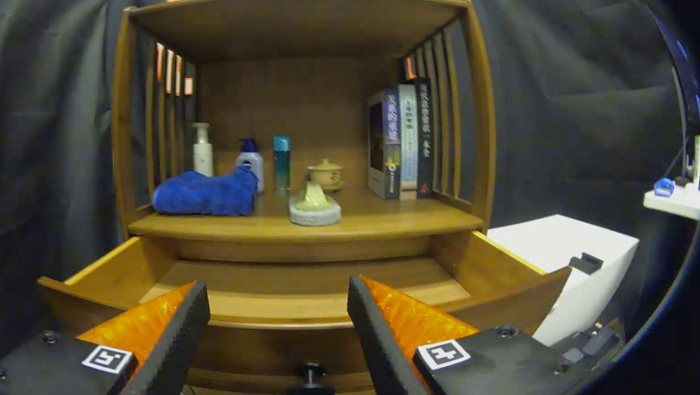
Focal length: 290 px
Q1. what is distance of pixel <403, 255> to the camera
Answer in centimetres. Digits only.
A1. 57.7

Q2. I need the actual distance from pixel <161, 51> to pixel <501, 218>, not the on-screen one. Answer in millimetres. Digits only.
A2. 1323

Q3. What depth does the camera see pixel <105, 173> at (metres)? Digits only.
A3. 0.817

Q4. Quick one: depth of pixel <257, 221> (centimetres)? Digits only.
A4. 45.1

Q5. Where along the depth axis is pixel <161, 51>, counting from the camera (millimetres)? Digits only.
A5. 455

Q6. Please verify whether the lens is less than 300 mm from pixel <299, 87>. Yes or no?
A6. No

